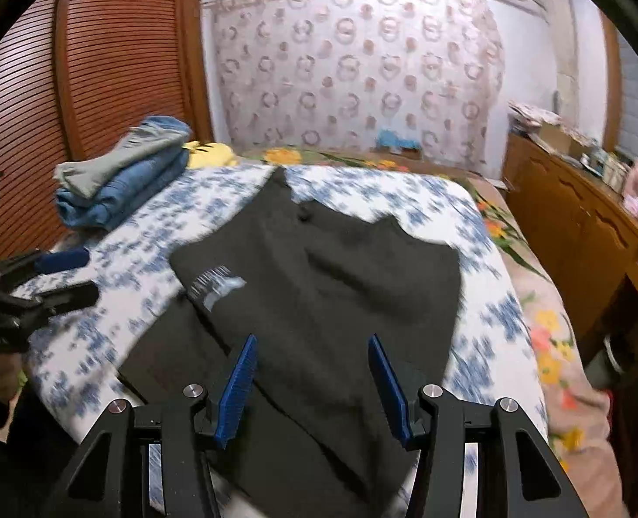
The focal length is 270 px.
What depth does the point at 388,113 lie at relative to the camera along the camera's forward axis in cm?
176.9

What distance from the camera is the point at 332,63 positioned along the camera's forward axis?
1626 millimetres

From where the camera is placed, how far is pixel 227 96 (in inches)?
74.96

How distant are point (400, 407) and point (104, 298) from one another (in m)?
0.316

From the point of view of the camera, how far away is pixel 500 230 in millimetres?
822

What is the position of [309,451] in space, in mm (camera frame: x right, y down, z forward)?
(-5, 114, 135)

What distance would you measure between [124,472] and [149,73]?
132.7 cm

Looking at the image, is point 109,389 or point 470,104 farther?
point 470,104

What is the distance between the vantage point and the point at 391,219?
322 millimetres

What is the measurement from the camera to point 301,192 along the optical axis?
392mm

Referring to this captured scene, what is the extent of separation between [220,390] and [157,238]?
0.324m

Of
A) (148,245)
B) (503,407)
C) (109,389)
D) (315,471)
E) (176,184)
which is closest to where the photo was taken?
(503,407)

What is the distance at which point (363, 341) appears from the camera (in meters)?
0.199

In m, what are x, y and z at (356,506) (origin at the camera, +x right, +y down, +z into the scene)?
(0.023, 0.138, 0.107)

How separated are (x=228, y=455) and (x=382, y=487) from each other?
0.306 ft

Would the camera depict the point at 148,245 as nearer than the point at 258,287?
No

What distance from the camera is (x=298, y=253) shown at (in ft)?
0.894

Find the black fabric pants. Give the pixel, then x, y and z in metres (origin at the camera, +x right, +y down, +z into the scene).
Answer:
[323,288], at (0.004, 0.026, 0.244)
